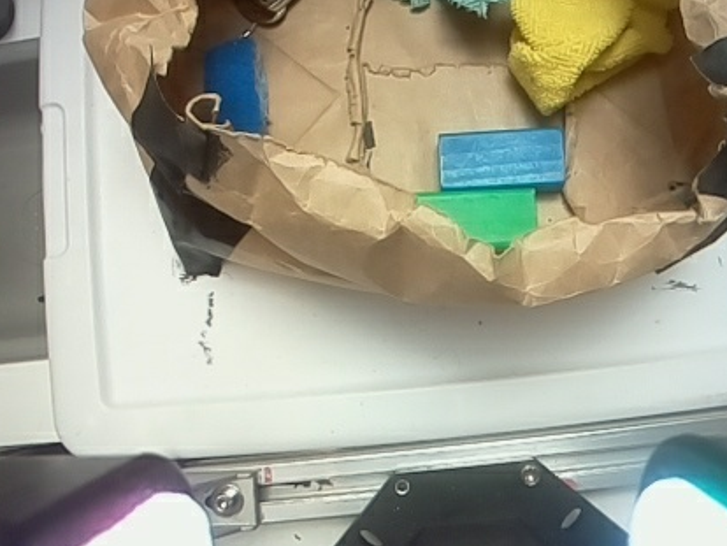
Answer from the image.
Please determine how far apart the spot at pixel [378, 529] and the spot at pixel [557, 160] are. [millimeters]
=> 188 mm
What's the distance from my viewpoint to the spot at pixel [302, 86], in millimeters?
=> 299 mm
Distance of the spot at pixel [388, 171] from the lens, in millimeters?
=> 290 mm
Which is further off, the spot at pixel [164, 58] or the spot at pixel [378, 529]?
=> The spot at pixel [378, 529]
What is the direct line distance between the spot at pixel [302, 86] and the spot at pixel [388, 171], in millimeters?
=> 63 mm
